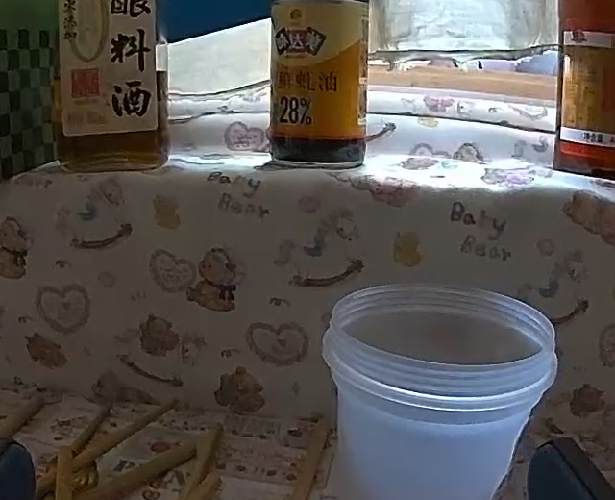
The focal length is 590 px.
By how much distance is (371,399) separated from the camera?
209 mm

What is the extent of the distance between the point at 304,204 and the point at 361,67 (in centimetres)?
9.2

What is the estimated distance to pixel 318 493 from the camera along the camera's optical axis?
279 mm

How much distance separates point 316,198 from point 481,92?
199 millimetres

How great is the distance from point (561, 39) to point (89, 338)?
347 millimetres

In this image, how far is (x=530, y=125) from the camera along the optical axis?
407 millimetres

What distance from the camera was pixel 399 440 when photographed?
8.22 inches

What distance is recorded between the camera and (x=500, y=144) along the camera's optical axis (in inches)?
15.63

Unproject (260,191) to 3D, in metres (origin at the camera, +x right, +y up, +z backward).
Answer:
(-0.025, 0.031, -0.313)

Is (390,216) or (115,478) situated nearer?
(115,478)

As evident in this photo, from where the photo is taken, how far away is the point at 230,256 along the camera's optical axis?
0.32m

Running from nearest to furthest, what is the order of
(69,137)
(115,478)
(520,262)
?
(115,478) → (520,262) → (69,137)

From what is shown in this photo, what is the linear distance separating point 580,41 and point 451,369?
0.23 meters

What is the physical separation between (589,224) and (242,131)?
0.798 feet

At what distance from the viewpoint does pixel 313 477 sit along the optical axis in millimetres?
291

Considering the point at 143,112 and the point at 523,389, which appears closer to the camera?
the point at 523,389

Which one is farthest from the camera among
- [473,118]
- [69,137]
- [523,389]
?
[473,118]

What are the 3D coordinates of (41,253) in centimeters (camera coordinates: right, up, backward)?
(-16.0, -0.1, -33.0)

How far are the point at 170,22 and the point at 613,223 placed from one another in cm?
29.8

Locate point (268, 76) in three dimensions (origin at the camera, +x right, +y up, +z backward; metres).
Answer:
(-0.025, 0.114, -0.375)

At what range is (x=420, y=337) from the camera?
0.899 feet

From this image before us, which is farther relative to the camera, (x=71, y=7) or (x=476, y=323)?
(x=71, y=7)

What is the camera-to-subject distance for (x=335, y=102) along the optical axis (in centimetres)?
33.2
